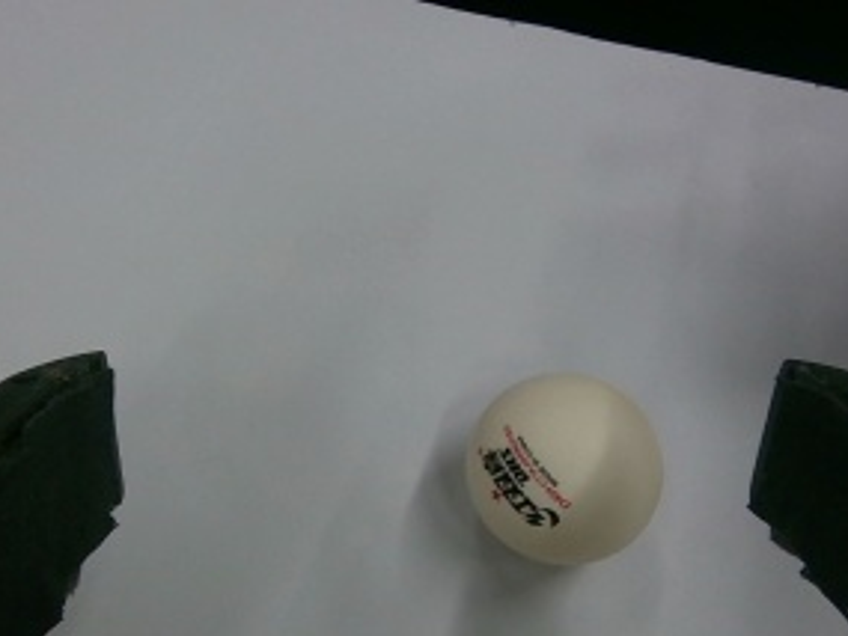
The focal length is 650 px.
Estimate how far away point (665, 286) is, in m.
0.195
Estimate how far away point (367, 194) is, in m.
0.212
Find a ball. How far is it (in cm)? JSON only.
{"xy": [566, 465], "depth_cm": 11.7}
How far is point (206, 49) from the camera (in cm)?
25.9
